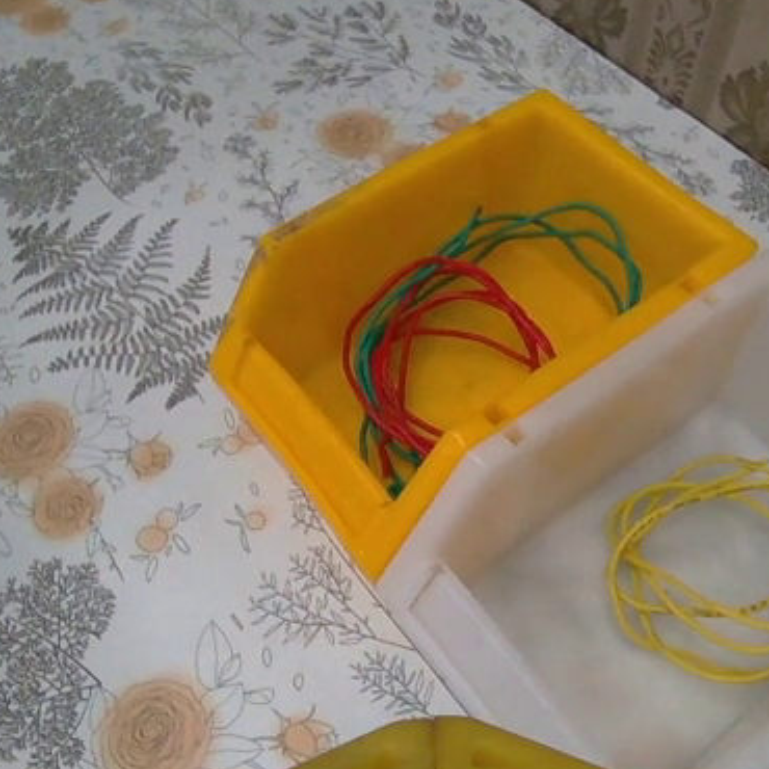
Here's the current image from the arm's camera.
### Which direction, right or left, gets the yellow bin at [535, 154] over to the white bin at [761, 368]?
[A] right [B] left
[A] right

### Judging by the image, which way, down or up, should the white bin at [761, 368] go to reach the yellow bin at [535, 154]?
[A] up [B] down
[A] up

